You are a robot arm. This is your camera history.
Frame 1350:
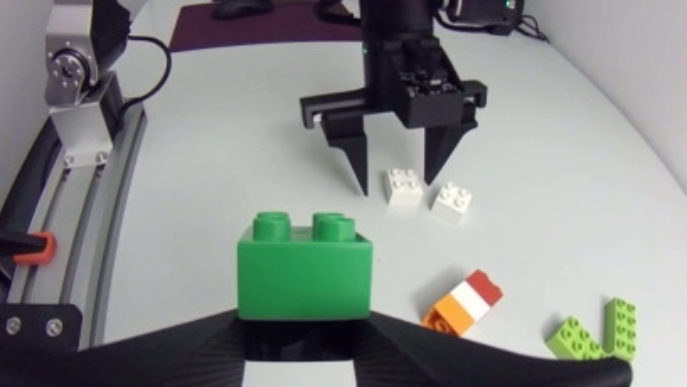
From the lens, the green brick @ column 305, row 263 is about 8.9 cm away.
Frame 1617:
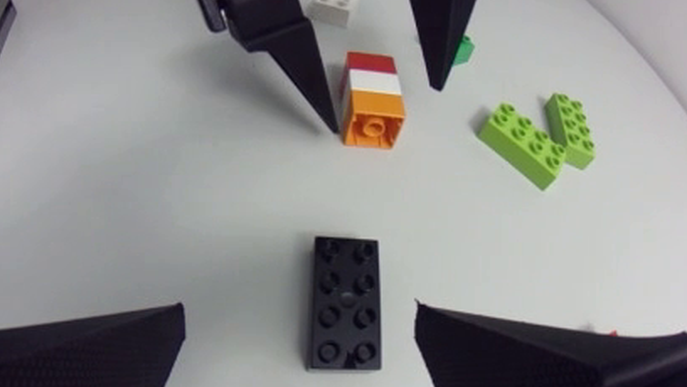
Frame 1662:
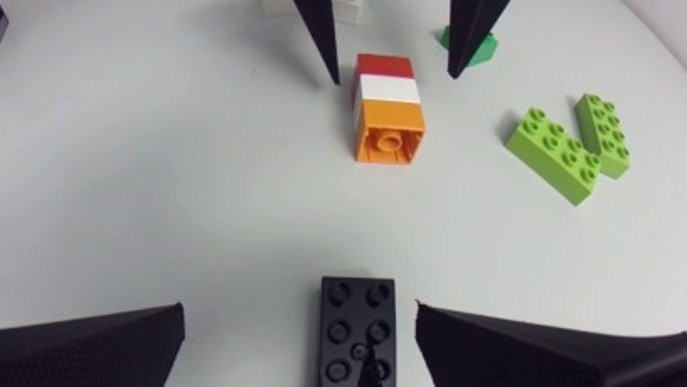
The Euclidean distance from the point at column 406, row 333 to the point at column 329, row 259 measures 5.1 cm.
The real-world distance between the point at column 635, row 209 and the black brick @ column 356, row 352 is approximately 23.8 cm.
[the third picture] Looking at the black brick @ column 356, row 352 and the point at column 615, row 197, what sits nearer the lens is the black brick @ column 356, row 352.
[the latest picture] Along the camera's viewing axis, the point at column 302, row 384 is 14.9 cm out.
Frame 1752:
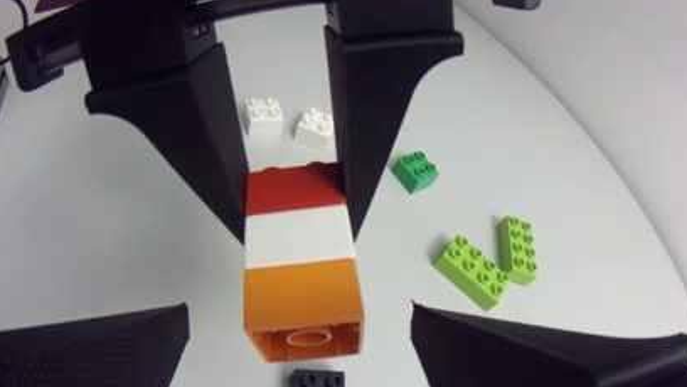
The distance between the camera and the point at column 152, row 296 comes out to 22.7 cm.
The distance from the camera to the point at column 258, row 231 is 11.0 cm.
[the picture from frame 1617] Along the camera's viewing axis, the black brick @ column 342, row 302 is 16.7 cm out.
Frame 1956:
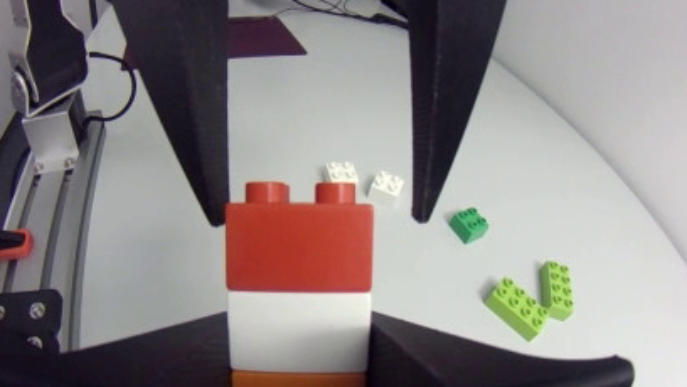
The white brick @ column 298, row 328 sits 7.8 cm from the camera.
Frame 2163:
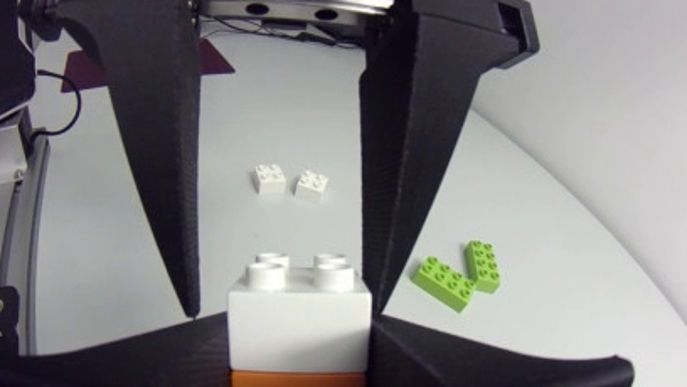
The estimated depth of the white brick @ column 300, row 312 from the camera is 7.8 cm.
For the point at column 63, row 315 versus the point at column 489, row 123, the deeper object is the point at column 489, row 123.
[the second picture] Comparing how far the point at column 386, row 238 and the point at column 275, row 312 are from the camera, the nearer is the point at column 275, row 312.
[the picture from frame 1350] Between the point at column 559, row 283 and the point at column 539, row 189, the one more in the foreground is the point at column 559, row 283.
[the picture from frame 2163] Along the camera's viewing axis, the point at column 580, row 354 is 36.5 cm out.
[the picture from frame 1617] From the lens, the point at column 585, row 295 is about 21.4 cm away.
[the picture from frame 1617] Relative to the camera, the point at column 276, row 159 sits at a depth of 22.5 cm.
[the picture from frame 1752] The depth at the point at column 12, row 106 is 28.4 cm.
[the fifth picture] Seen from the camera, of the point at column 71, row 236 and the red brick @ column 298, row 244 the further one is the point at column 71, row 236.
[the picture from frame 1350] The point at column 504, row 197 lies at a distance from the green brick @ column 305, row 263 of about 37.1 cm.
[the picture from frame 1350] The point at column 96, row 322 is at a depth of 23.3 cm.
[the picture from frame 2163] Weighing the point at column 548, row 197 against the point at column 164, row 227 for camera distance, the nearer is the point at column 164, row 227.
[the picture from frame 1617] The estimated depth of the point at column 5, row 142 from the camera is 19.7 cm.
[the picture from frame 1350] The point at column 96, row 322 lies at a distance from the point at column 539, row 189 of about 47.8 cm.
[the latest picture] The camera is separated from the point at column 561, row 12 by 63.5 cm.
